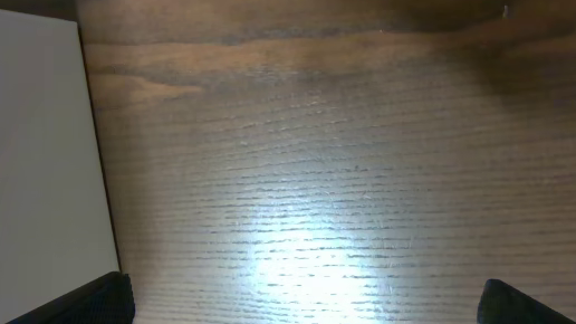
Given the spot at pixel (149, 260) and the spot at pixel (45, 277), return the one closer to the camera.
Going with the spot at pixel (45, 277).
Is it the spot at pixel (228, 215) or the spot at pixel (489, 130) that's farther from the camera?
It's the spot at pixel (228, 215).
Please tell me the depth of the spot at pixel (18, 307) as seen from the camera.
I'd estimate 160 millimetres.
How far back from the lens is the spot at pixel (105, 101)?
Somewhere near 200 millimetres.
Report the depth value at the spot at pixel (445, 292).
Its depth is about 179 millimetres.
